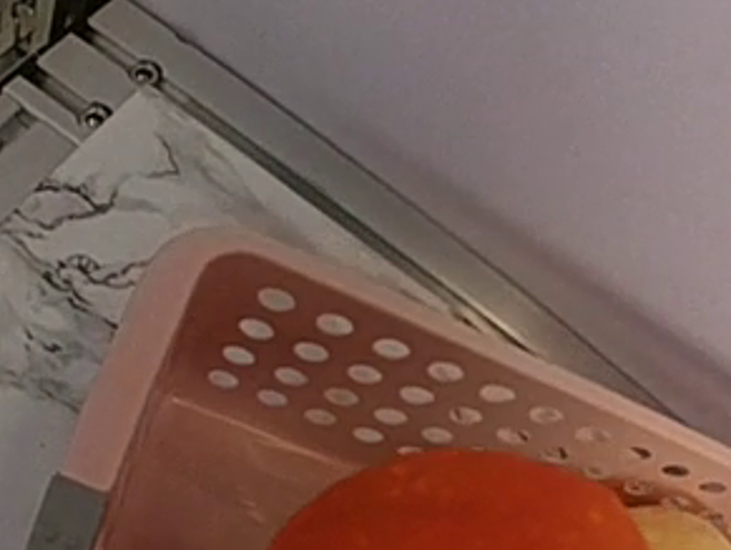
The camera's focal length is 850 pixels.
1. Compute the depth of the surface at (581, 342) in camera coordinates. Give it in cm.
It's 33.8 cm away.
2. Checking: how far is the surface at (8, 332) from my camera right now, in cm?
Somewhere near 23.7 cm.
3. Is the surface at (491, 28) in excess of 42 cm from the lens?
No.
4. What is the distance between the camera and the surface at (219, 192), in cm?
28.7 cm or so.
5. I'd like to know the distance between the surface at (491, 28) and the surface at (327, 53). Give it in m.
About 0.067 m, straight-line.
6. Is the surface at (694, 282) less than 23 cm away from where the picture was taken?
No.
